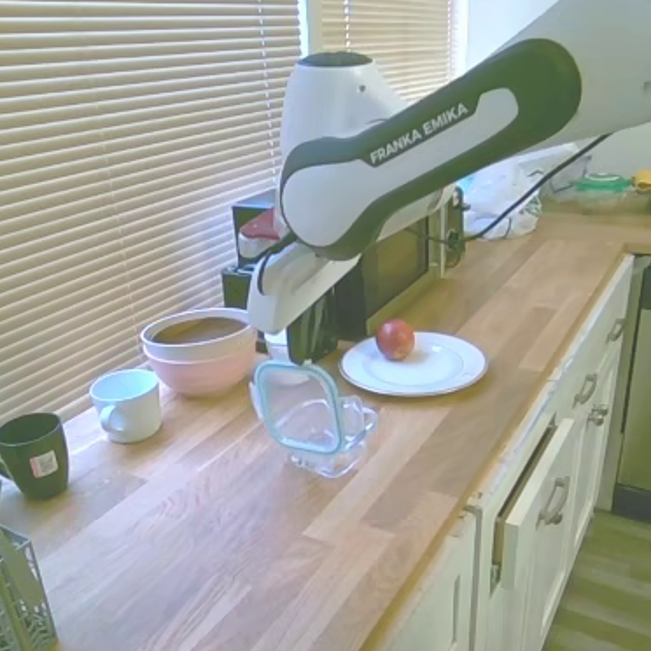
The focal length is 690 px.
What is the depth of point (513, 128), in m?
0.44
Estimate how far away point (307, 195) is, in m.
0.54
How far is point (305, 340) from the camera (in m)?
0.80
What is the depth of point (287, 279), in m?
0.68
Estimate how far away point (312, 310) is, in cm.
78.4
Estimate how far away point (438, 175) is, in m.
0.48
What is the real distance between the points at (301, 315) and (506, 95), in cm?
38.2
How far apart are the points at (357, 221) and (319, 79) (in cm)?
15.6
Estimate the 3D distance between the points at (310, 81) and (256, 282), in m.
0.19
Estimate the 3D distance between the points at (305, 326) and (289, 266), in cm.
12.2
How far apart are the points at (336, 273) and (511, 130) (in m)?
0.36
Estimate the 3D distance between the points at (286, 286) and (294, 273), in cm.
1.7
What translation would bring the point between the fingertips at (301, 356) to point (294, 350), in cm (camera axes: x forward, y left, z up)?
-1.2, 0.8, 0.6
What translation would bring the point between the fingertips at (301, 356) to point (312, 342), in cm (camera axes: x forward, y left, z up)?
-1.7, -1.3, 1.6
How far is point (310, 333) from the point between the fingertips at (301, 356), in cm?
4.3
